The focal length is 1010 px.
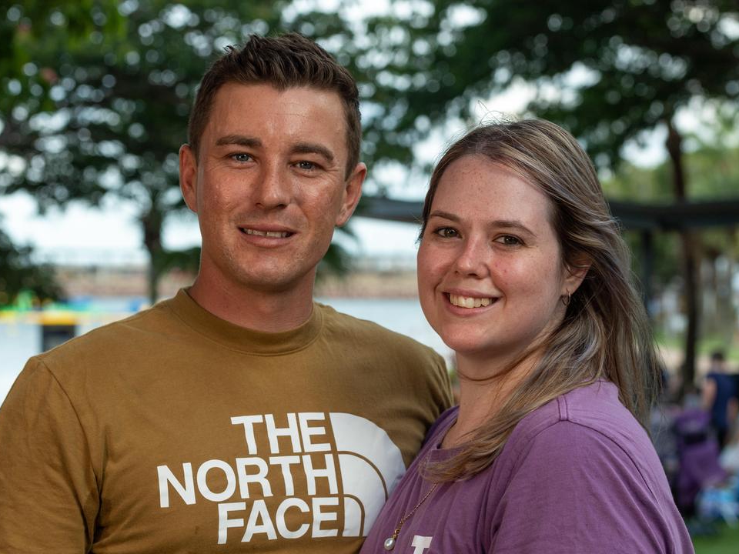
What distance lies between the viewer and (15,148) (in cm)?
1150

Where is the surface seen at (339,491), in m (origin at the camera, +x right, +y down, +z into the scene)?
(-0.06, 0.47, 2.22)

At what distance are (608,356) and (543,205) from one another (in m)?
0.36

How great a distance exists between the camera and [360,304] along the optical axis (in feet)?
115

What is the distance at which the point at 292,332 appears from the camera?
237 cm

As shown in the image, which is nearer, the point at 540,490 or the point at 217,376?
the point at 540,490

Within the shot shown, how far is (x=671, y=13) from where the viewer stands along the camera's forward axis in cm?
1075

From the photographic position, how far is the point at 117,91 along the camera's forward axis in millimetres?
11360

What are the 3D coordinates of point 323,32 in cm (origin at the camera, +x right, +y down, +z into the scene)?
(-51, -270, 1120)

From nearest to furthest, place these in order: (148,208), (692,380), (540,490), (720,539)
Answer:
(540,490) → (720,539) → (148,208) → (692,380)

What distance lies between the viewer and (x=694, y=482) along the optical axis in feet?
33.4

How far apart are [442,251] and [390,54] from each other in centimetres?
932

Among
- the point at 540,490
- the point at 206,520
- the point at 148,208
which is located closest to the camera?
the point at 540,490

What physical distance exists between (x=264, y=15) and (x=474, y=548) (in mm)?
9814

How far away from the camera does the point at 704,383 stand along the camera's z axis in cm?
1574

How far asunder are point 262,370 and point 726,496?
9.85 metres

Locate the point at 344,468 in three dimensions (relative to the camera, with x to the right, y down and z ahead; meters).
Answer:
(-0.06, 0.42, 2.25)

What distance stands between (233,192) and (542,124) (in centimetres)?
69

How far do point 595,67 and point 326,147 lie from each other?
9150 millimetres

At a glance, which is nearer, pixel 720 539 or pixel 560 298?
pixel 560 298

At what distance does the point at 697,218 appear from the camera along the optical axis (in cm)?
1208

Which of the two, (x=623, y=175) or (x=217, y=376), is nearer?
(x=217, y=376)

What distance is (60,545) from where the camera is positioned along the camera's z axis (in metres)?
1.97
